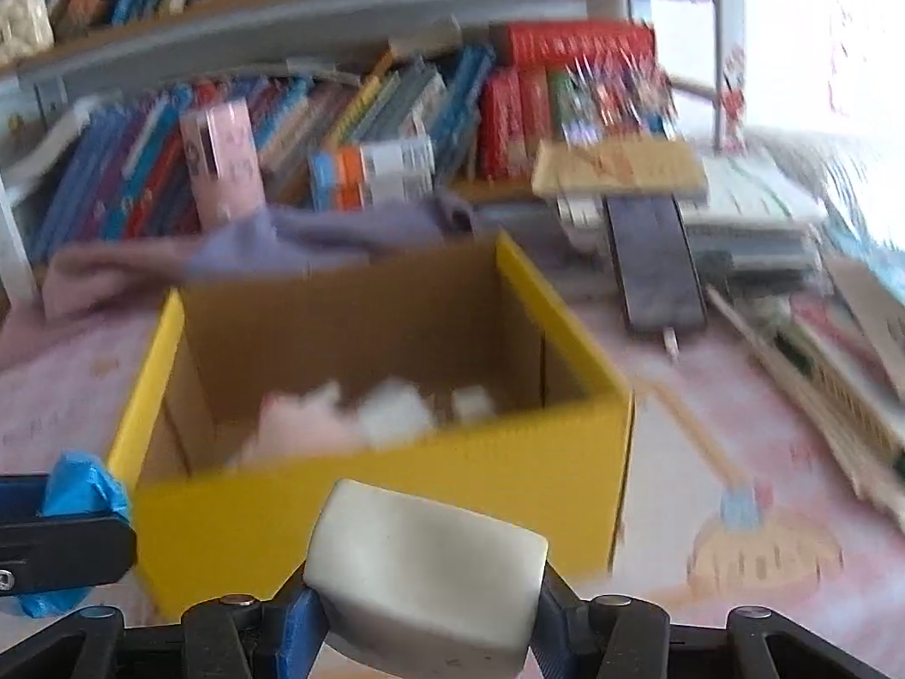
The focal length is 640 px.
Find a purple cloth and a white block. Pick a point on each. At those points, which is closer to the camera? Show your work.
Purple cloth: at (306, 240), depth ≈ 67.9 cm
White block: at (427, 585), depth ≈ 12.3 cm
Comparison: 12.3 < 67.9
Answer: white block
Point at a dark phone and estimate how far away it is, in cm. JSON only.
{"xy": [654, 261], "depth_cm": 54.6}
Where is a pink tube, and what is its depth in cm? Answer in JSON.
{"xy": [220, 161], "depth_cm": 66.5}
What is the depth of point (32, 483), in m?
0.159
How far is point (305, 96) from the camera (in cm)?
71.8
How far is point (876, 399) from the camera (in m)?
0.366
